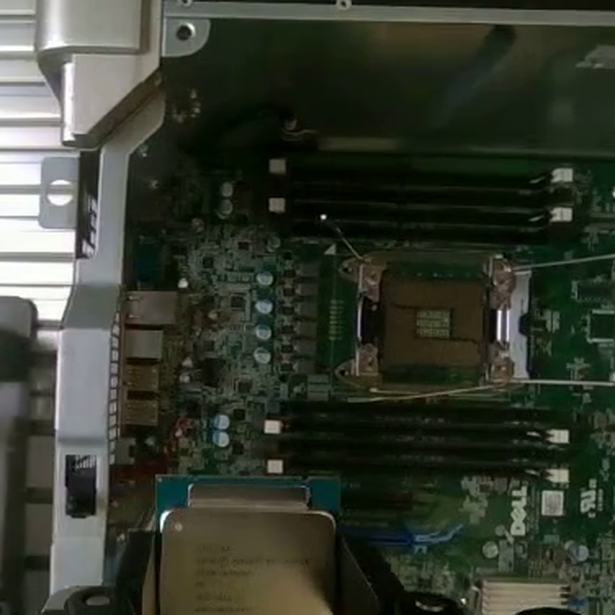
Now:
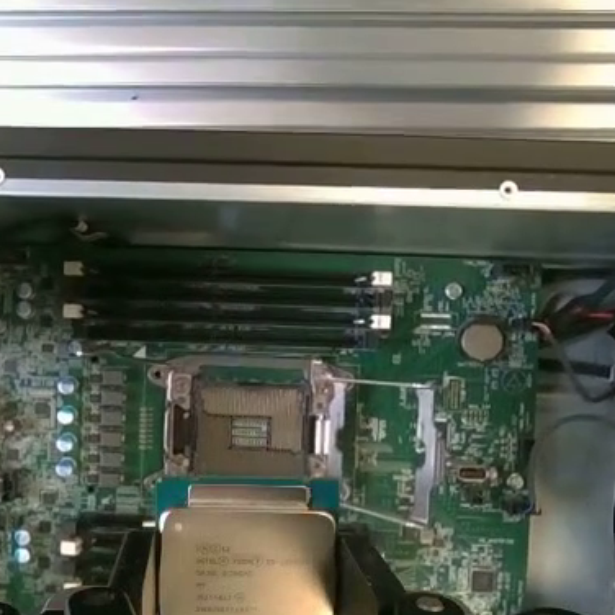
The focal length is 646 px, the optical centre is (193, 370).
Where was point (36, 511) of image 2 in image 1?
[231, 399]
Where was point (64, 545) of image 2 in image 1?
[269, 424]
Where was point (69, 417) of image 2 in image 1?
[269, 307]
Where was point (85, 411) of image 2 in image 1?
[279, 304]
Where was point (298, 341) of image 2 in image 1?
[478, 238]
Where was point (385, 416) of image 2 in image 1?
[558, 308]
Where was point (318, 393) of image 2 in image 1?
[498, 285]
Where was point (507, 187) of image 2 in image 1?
out of view
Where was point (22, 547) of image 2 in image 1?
[221, 430]
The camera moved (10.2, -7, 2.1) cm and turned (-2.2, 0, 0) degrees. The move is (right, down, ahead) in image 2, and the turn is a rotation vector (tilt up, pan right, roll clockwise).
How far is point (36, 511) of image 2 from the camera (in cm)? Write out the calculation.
Same point in image 1: (231, 399)
Lens distortion: small
Without the rotation = (231, 399) rotated by (2.2, 0, 0) degrees = (231, 374)
Disparity in x = 231 - 36 = 195 px
Pixels from centre = 231 - 193 = 38 px
Depth = (focal length × move right - pixels from centre × move ahead) / disparity = (646 × 10.2 - 38 × 2.1) / 195 = (6589.2 - 79.8) / 195 = 6509.4 / 195 = 33.4 cm
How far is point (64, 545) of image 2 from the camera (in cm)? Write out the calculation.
Same point in image 1: (269, 424)
Lens distortion: small
Without the rotation = (269, 424) rotated by (2.2, 0, 0) degrees = (269, 399)
Disparity in x = 269 - 64 = 205 px
Pixels from centre = 269 - 193 = 76 px
Depth = (focal length × move right - pixels from centre × move ahead) / disparity = (646 × 10.2 - 76 × 2.1) / 205 = (6589.2 - 159.6) / 205 = 6429.6 / 205 = 31.4 cm
